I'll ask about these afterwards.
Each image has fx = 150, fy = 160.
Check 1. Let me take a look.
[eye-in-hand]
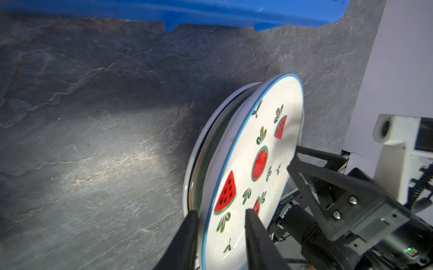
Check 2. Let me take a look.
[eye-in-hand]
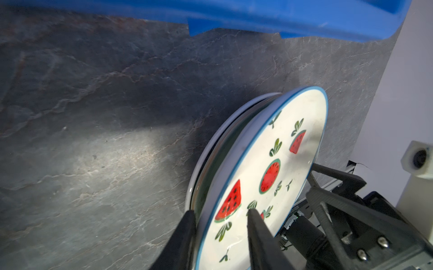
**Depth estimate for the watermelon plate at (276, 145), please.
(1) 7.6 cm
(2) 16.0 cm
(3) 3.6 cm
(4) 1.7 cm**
2

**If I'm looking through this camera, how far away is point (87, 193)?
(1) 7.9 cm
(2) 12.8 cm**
2

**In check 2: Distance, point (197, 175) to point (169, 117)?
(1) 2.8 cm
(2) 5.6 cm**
2

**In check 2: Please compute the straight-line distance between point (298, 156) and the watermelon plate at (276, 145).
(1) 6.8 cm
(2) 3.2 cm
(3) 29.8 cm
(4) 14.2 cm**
1

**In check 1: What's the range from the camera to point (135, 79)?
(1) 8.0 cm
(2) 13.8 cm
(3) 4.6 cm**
2

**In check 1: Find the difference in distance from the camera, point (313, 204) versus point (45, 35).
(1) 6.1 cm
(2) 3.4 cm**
1

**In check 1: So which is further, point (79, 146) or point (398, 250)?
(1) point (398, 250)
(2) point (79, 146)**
1

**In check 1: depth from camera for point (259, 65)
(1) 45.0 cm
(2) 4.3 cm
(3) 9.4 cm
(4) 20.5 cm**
4

